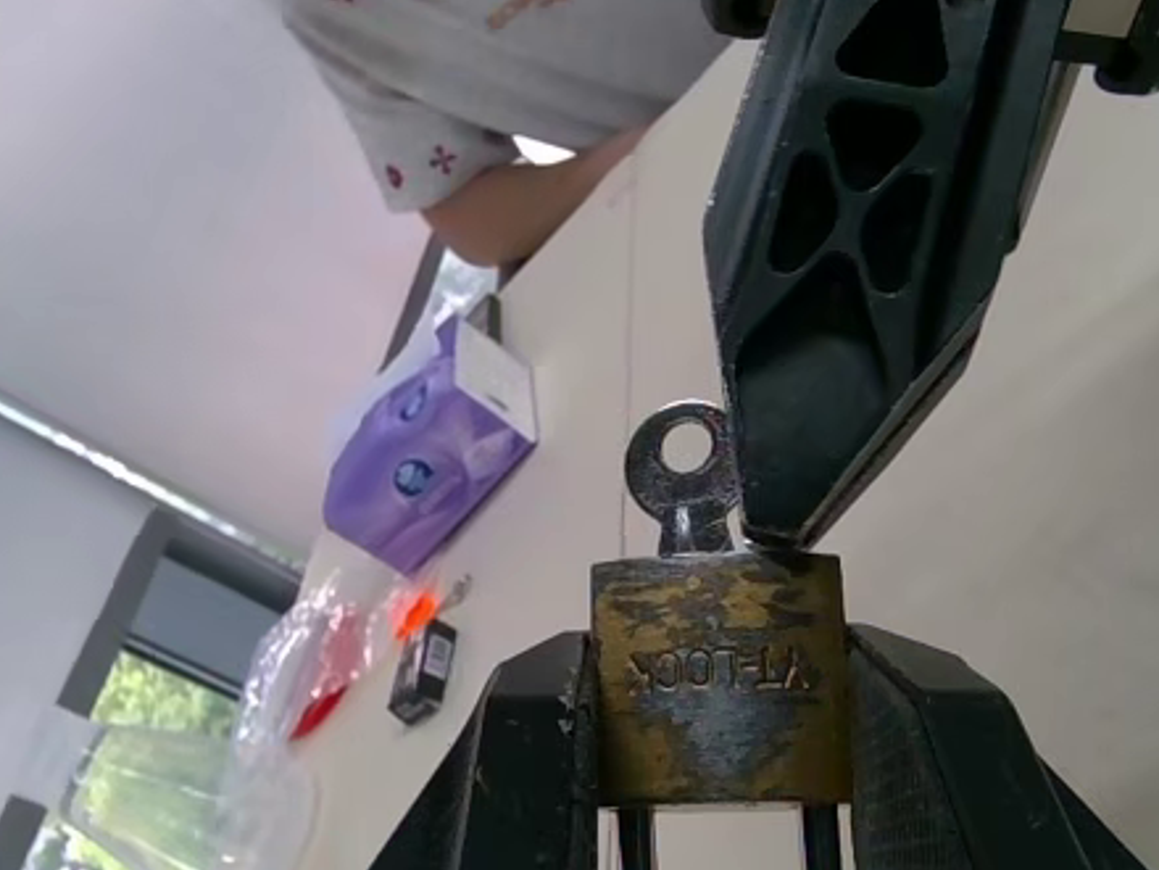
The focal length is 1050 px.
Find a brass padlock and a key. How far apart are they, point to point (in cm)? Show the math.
Brass padlock: at (717, 684), depth: about 9.4 cm
Key: at (688, 470), depth: about 10.8 cm
Difference across the image: about 2.1 cm
Depth difference = 10.8 - 9.4 = 1.4 cm
Distance = sqrt(difference across the image^2 + depth difference^2) = sqrt(2.1^2 + 1.4^2) = 2.5 cm
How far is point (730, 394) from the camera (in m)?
0.10
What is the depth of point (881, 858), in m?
0.09
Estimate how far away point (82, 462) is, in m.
0.99
